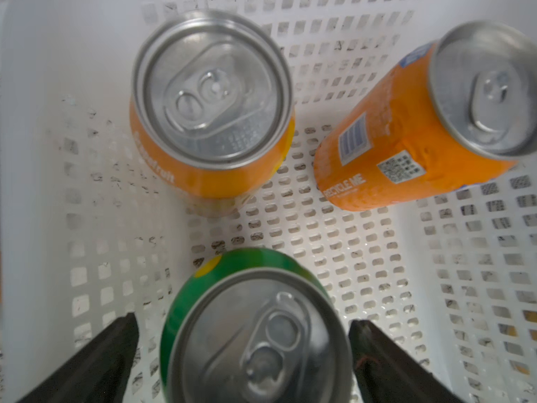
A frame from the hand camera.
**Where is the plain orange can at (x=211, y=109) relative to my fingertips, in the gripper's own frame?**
Left by 10 millimetres, up by 77 millimetres, forward by 19 millimetres

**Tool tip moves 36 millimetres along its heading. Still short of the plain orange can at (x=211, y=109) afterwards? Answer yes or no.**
No

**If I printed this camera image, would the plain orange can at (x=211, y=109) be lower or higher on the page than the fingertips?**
Higher

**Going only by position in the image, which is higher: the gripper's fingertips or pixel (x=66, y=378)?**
The gripper's fingertips

